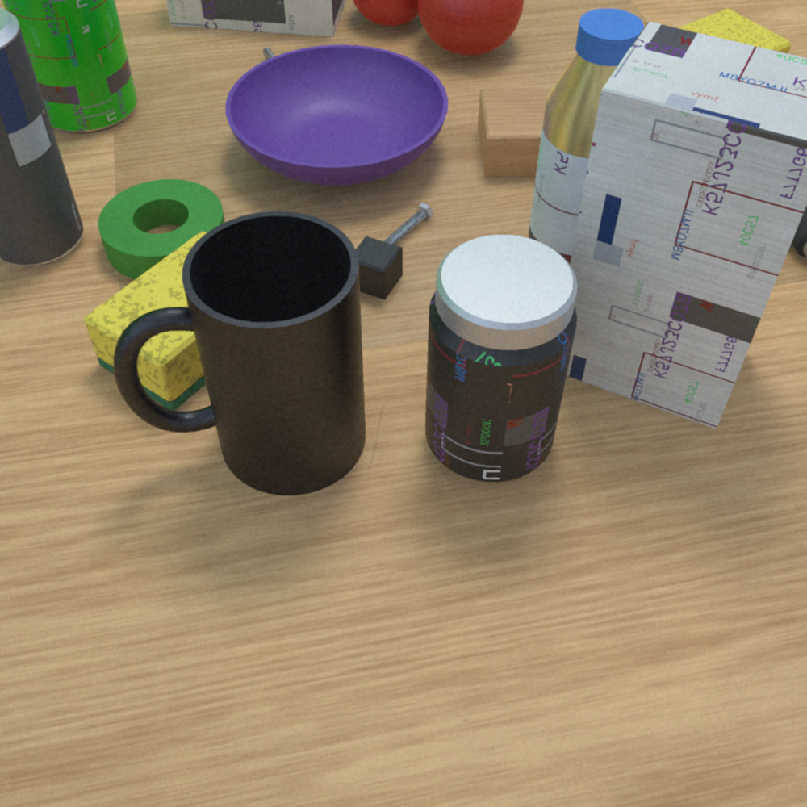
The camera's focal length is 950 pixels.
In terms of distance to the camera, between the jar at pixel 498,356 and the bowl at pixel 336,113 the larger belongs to the bowl.
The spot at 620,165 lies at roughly 0.388 m from the camera.
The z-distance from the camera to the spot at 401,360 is 0.496 m.
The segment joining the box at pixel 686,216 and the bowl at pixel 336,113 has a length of 0.320 m.
